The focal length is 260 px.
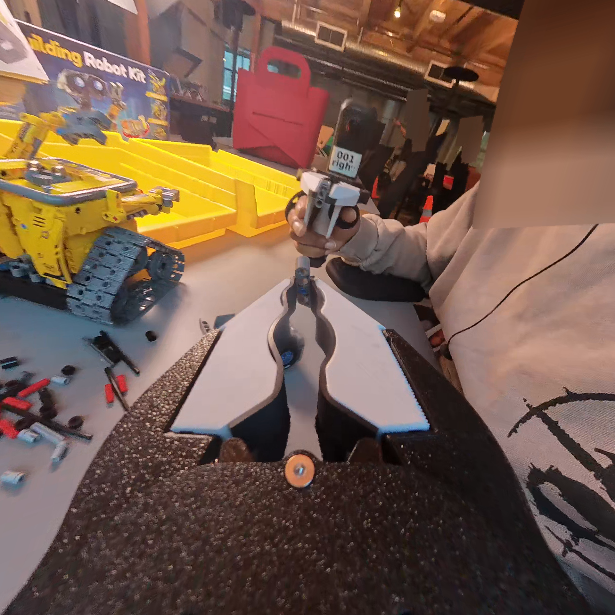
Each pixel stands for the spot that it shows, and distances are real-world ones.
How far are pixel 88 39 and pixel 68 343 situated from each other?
0.631m

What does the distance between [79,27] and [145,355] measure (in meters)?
0.659

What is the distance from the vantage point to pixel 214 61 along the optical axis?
12.700ft

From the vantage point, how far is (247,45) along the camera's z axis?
4381 mm

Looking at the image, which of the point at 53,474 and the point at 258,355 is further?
the point at 53,474

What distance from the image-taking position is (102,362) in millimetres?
219

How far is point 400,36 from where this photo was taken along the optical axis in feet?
15.873

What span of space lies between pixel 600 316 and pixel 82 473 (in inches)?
13.88

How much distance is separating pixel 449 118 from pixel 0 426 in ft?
20.846

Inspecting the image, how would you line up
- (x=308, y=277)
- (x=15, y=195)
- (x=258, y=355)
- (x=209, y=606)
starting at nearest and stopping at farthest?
(x=209, y=606)
(x=258, y=355)
(x=308, y=277)
(x=15, y=195)

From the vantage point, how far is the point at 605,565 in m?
0.154

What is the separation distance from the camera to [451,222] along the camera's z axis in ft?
1.311

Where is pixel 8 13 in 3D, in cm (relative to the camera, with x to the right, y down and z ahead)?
(-31.9, -31.3, 27.5)

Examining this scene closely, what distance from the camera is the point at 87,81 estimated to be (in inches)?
18.58

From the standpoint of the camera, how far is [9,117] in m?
0.420

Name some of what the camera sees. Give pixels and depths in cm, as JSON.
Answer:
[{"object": "red bag", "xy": [279, 110], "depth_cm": 92.8}, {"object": "kit box", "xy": [100, 86], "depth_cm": 48.8}, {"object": "grey table", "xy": [213, 286], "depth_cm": 35.0}, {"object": "yellow tracked robot model", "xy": [66, 226], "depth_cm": 20.1}]

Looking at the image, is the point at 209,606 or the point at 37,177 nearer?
the point at 209,606

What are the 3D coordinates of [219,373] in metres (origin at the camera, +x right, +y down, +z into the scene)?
(-0.027, 0.020, 0.078)
